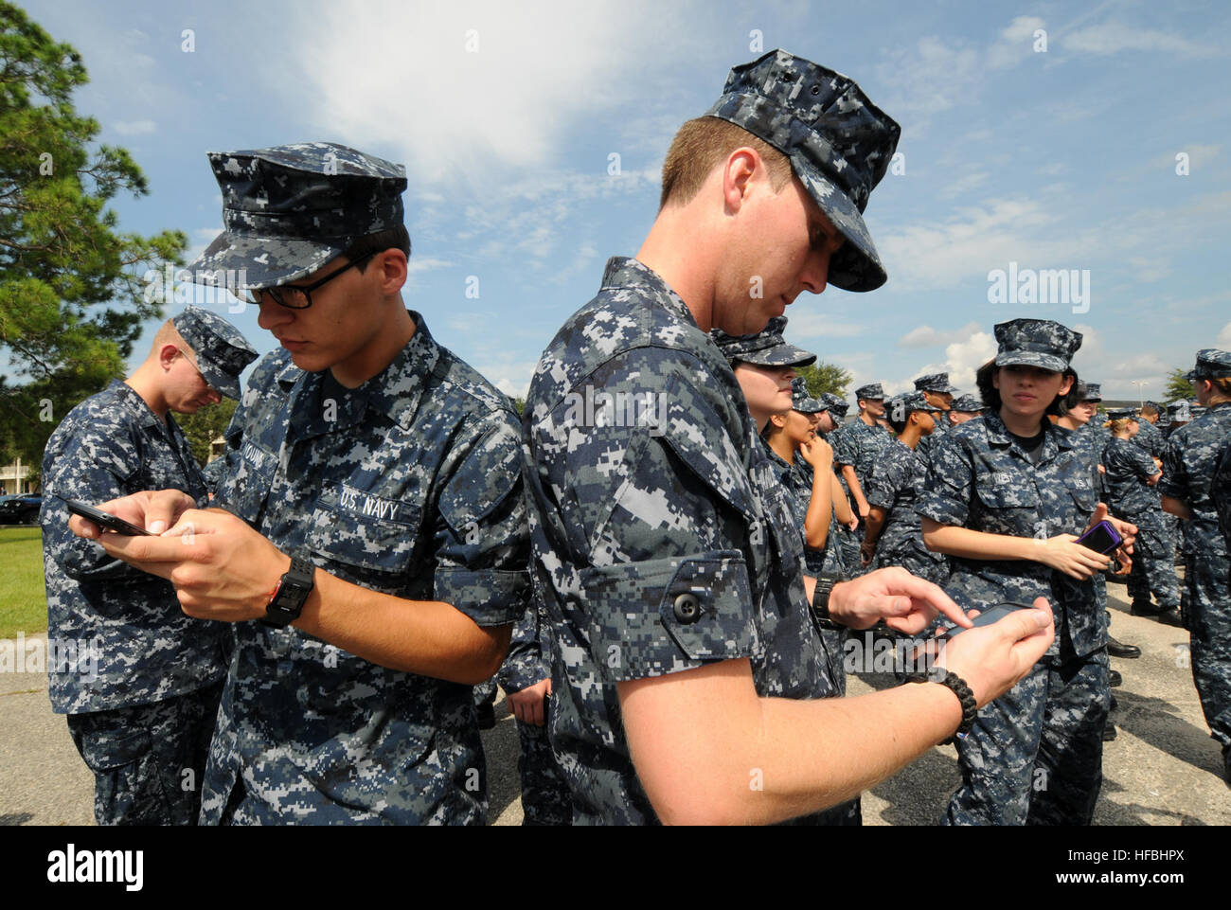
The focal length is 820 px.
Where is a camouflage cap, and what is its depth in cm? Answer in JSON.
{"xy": [819, 147], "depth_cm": 65.1}
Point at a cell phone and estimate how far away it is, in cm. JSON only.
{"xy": [990, 615], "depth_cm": 71.3}
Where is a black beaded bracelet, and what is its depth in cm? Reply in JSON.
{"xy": [961, 697], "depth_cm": 60.3}
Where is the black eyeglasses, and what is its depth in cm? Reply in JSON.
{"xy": [296, 291], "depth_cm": 80.2}
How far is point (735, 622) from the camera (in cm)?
51.6
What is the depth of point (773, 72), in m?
0.677
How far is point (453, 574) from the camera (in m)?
0.815
